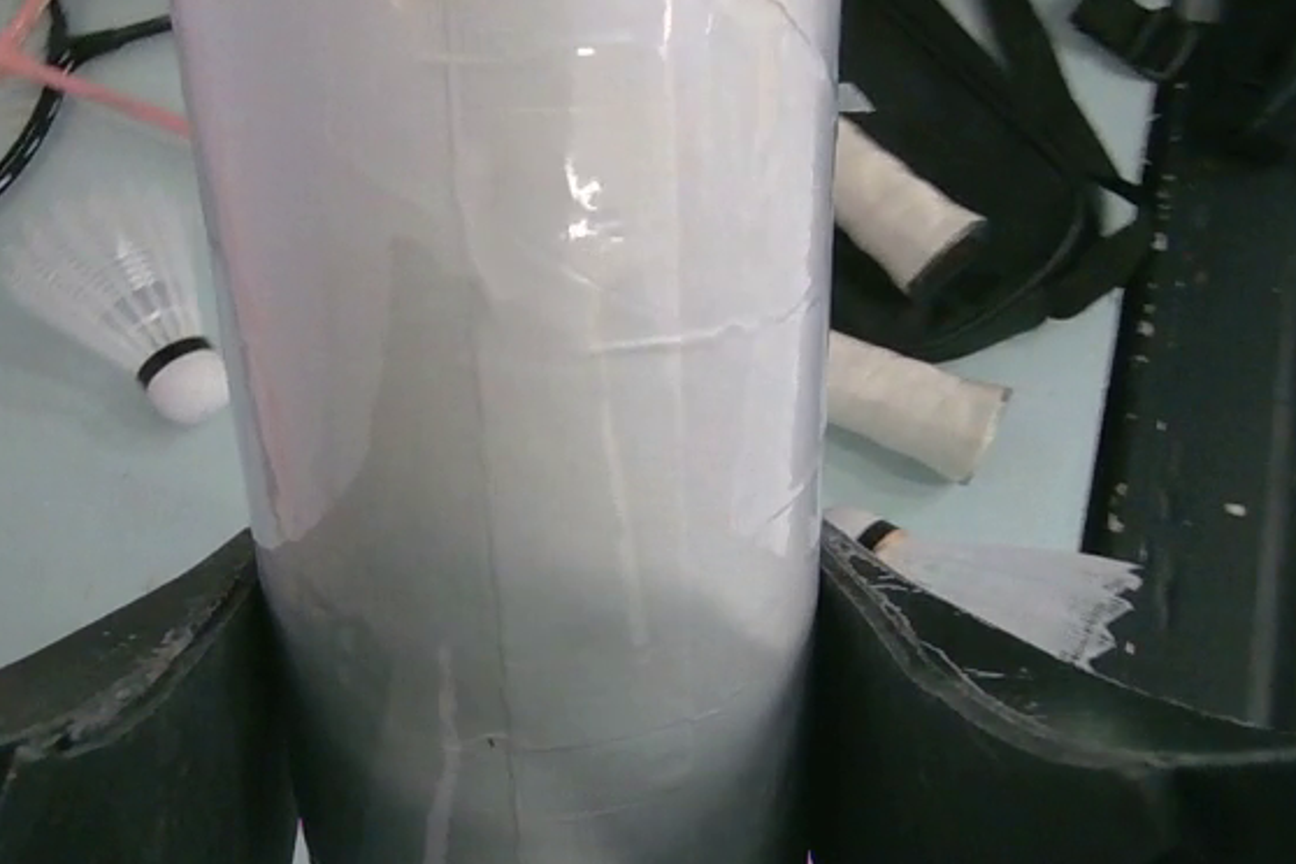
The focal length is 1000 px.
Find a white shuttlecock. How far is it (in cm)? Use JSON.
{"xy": [101, 261], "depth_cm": 33.1}
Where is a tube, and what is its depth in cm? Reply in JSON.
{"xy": [509, 26], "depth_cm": 7.0}
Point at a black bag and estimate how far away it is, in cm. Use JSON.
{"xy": [983, 121], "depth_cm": 34.0}
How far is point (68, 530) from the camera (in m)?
0.333
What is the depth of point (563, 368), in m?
0.077
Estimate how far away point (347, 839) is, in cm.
10.1
